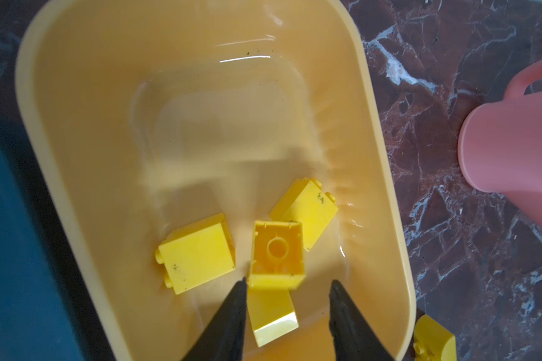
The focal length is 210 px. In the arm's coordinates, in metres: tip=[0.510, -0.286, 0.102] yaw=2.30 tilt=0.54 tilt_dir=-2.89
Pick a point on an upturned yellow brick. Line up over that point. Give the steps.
Upturned yellow brick: at (277, 256)
Where the gripper would land: (268, 260)
Offset right in the picture ≈ 0.006 m
Offset up in the picture ≈ 0.001 m
Picture right, in the arm's axes = (cos(yaw), sin(yaw)) = (cos(2.30), sin(2.30)) = (-0.666, 0.746)
Picture up, in the arm's axes = (-sin(yaw), cos(yaw)) = (-0.746, -0.666)
Move = offset right × picture right + offset up × picture up = 0.006 × (-0.666, 0.746) + 0.001 × (-0.746, -0.666) = (-0.005, 0.004) m
New position = tip + move = (0.510, -0.286) + (-0.005, 0.004) = (0.505, -0.282) m
Length of the move = √((-0.005)² + 0.004²) = 0.006 m
Already lined up (within 0.02 m)? 0.006 < 0.02, so yes
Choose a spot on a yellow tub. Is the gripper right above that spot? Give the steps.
Yellow tub: at (88, 118)
Where the gripper would land: (268, 260)
Offset right in the picture ≈ -0.094 m
Offset up in the picture ≈ 0.078 m
Picture right, in the arm's axes = (cos(yaw), sin(yaw)) = (cos(2.30), sin(2.30)) = (-0.666, 0.746)
Picture up, in the arm's axes = (-sin(yaw), cos(yaw)) = (-0.746, -0.666)
Move = offset right × picture right + offset up × picture up = -0.094 × (-0.666, 0.746) + 0.078 × (-0.746, -0.666) = (0.004, -0.122) m
New position = tip + move = (0.510, -0.286) + (0.004, -0.122) = (0.514, -0.408) m
Length of the move = √(0.004² + (-0.122)²) = 0.122 m
Lined up (within 0.02 m)? 0.122 ≥ 0.02, so no
